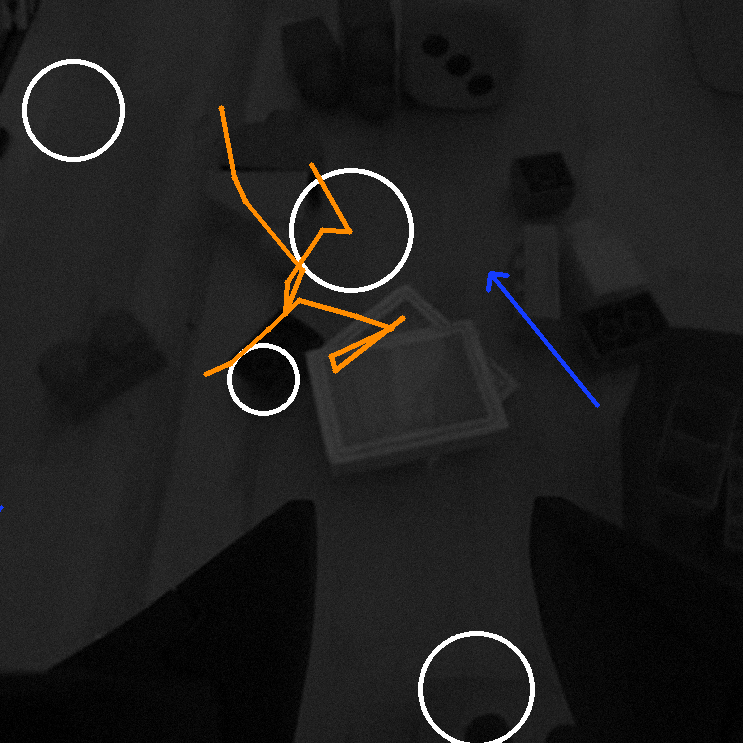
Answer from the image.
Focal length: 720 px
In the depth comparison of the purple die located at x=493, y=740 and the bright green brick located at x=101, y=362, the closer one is the purple die.
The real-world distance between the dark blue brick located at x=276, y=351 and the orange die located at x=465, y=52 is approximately two hundred thirty-two millimetres.
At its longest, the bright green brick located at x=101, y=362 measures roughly sixty-two millimetres.
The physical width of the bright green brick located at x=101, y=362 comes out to thirty-five millimetres.
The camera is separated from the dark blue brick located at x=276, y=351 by three hundred ninety-five millimetres.
